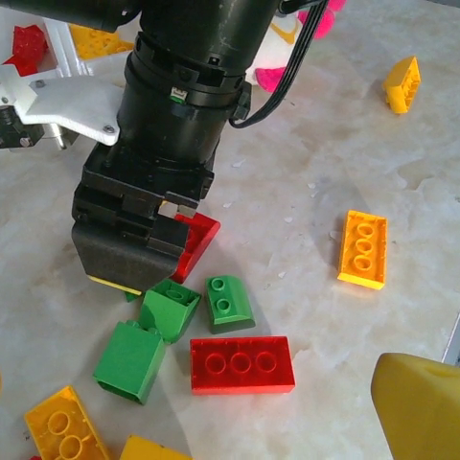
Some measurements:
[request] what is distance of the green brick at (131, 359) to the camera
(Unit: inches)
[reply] Depth: 9.2 inches.
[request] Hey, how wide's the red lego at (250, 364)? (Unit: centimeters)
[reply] 3.3 centimeters, roughly.
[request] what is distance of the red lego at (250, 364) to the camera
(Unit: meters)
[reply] 0.238 meters.
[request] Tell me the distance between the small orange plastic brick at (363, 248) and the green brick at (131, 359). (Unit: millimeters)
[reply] It's about 200 millimeters.
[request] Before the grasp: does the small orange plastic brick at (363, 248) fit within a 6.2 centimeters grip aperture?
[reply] yes
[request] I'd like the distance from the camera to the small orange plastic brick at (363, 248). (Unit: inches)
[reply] Its depth is about 11.8 inches.
